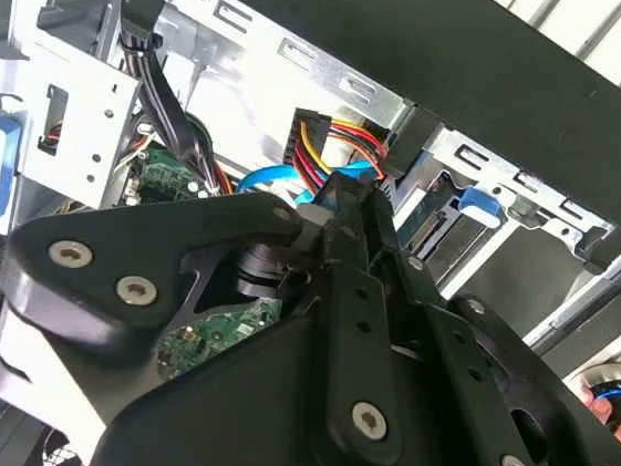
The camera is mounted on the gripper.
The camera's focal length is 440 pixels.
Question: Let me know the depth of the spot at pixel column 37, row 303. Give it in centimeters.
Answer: 6.8 cm

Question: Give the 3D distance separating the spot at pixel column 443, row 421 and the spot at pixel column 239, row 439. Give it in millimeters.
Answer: 40 mm

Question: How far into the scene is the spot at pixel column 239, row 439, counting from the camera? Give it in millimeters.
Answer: 63 mm

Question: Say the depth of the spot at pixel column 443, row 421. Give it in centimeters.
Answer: 8.1 cm

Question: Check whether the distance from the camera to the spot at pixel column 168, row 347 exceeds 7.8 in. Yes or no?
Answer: Yes

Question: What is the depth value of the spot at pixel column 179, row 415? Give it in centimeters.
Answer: 6.2 cm

